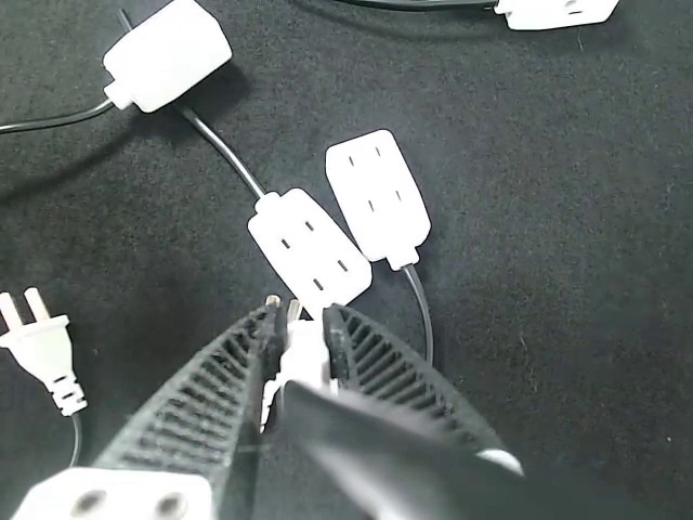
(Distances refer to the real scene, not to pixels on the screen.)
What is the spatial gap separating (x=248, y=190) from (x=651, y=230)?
0.563ft

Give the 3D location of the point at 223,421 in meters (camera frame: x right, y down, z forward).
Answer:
(-0.021, 0.031, 0.090)

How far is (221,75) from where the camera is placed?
234 mm

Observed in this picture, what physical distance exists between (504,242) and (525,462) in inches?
3.36

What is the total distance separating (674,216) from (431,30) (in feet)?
0.44

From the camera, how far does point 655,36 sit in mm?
231

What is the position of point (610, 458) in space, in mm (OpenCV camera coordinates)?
(100, 77, 183)

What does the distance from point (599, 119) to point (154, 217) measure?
0.20m

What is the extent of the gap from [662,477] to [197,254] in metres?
0.20

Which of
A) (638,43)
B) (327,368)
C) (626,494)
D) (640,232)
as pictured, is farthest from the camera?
(638,43)

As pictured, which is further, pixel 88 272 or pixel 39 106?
pixel 39 106

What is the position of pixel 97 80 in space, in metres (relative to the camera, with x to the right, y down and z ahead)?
(-0.115, -0.082, 0.235)

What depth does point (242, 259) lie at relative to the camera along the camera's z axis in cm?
20.9

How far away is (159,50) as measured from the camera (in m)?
0.20

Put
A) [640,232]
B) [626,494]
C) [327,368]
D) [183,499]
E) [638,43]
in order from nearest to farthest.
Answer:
[183,499], [327,368], [626,494], [640,232], [638,43]

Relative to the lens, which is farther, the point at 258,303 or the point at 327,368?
the point at 258,303

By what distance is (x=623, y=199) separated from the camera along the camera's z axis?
21.0cm

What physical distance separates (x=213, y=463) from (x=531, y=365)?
0.483 feet

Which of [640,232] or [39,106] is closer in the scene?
[640,232]

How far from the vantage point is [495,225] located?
209 millimetres

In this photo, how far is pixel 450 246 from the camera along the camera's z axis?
0.21 metres

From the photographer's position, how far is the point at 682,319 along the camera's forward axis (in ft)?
0.64

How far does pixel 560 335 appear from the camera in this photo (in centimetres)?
19.6
